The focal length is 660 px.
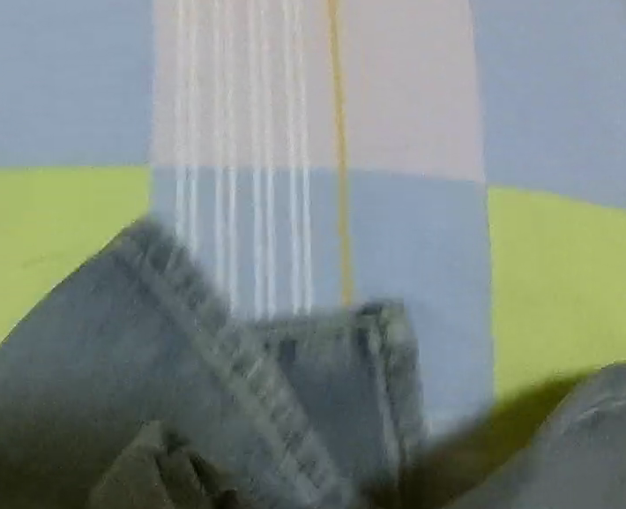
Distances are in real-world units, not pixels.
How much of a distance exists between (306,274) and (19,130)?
0.121 meters

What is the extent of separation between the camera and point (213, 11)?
26.2 cm

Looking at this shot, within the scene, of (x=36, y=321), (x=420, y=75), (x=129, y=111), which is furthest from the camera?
(x=420, y=75)

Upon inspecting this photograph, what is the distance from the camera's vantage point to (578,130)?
0.325 meters

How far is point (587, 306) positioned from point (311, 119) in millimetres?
160

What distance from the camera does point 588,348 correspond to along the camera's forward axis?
0.303 metres

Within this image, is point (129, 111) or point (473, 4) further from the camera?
point (473, 4)

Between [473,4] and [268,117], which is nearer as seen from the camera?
[268,117]

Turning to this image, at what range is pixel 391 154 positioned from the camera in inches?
10.99

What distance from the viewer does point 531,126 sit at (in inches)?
12.30

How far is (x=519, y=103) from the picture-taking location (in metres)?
0.312

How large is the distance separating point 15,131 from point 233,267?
0.316 feet

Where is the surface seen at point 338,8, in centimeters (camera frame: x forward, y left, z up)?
(28.4, -1.5, 11.1)

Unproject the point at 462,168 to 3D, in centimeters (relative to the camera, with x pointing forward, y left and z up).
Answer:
(29.2, -6.8, 4.0)

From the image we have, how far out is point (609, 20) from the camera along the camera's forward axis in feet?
1.080

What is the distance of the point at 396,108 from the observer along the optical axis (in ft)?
0.934

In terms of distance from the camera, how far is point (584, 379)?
29.8 centimetres

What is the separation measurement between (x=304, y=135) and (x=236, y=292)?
0.233 feet

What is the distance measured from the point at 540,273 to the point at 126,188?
18.8cm

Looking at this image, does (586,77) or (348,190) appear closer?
(348,190)

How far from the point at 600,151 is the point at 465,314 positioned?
0.435ft

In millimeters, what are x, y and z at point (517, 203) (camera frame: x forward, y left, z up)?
(300, -96, 26)

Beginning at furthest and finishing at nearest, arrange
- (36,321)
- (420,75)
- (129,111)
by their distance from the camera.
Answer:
1. (420,75)
2. (129,111)
3. (36,321)
